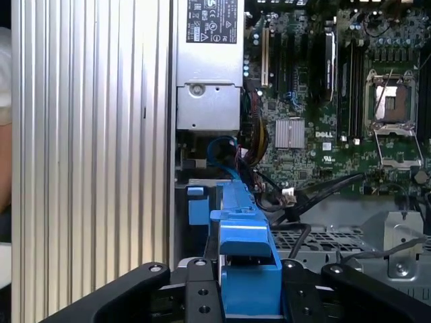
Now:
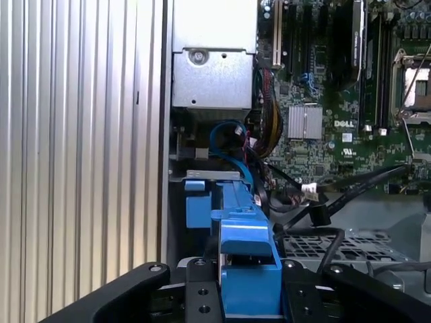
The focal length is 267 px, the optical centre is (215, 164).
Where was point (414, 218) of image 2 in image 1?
[380, 215]
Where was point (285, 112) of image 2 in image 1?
[272, 125]
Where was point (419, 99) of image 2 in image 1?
[389, 112]
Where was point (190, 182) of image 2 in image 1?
[192, 188]
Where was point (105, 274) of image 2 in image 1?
[118, 269]
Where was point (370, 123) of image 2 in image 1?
[345, 134]
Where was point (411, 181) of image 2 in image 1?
[383, 183]
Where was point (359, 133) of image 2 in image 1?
[338, 142]
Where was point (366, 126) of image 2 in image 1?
[342, 136]
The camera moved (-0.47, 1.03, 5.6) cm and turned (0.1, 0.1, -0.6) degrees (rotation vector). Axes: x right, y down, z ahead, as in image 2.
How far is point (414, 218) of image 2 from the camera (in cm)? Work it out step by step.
Match in image 1: (380, 215)
Lens distortion: small
Corrected for the turn = (380, 215) rotated by (-0.1, -0.1, 0.6) degrees = (379, 217)
Parallax in x = 379 − 414 = -35 px
Pixels from centre = 379 − 215 = 164 px
Depth = (focal length × move right − pixels from centre × move ahead) / parallax = (267 × (-0.47) − 164 × 5.6) / (-35) = (-125.49 − 918.4) / (-35) = -1043.89 / (-35) = 29.8 cm
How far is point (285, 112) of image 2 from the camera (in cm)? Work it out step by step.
Match in image 1: (272, 125)
Lens distortion: small
Corrected for the turn = (272, 125) rotated by (-0.1, -0.1, 0.6) degrees = (272, 126)
Parallax in y = 126 − 112 = 14 px
Pixels from centre = 126 − 164 = -38 px
Depth = (focal length × move down − pixels from centre × move ahead) / parallax = (267 × 1.03 − (-38) × 5.6) / 14 = (275.01 − (-212.8)) / 14 = 487.81 / 14 = 34.8 cm
